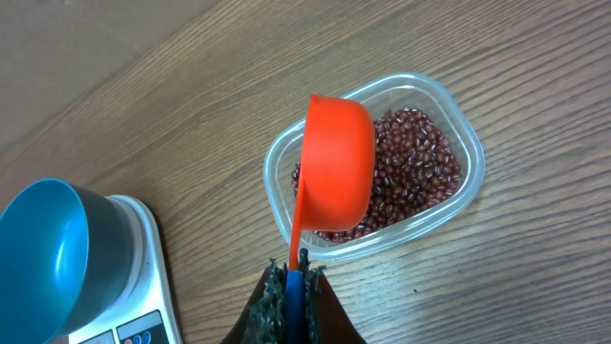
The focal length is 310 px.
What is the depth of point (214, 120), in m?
0.40
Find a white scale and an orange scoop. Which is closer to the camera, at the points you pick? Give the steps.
White scale: pixel (136, 321), depth ≈ 34.3 cm
Orange scoop: pixel (338, 149), depth ≈ 11.5 cm
Depths: 11.5 < 34.3
Closer to the camera: orange scoop
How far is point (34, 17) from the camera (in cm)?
39.4
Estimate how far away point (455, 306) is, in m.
0.25
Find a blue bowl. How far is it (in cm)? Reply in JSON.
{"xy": [64, 229], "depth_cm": 38.1}
